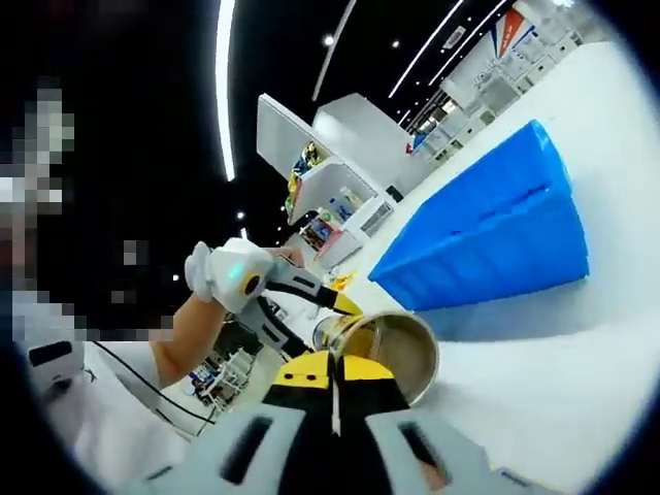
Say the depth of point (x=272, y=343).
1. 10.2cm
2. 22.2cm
2
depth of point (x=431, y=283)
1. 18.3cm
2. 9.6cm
1
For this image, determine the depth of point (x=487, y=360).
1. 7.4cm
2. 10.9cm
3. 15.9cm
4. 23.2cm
2
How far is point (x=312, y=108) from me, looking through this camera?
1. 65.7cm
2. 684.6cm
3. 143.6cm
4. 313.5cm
4
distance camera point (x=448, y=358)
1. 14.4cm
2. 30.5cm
1
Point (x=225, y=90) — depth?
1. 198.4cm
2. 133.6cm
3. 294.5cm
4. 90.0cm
2
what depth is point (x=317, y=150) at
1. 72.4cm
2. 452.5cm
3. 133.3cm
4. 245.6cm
3
